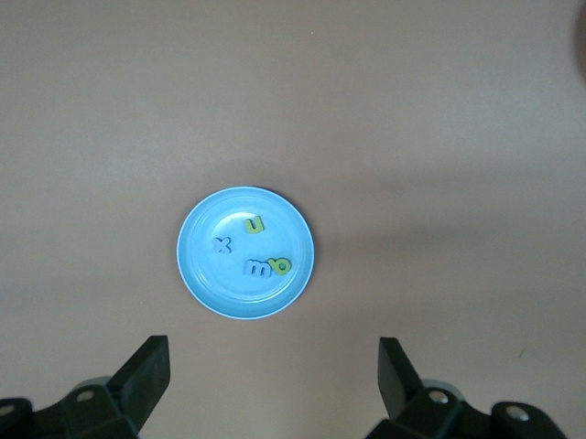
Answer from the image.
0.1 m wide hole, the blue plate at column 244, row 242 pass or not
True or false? false
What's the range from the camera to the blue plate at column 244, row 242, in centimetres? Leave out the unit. 53.8
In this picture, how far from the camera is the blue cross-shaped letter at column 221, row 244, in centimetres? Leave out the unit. 53.4
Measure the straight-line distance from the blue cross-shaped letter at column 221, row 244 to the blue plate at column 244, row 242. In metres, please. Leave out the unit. 0.036
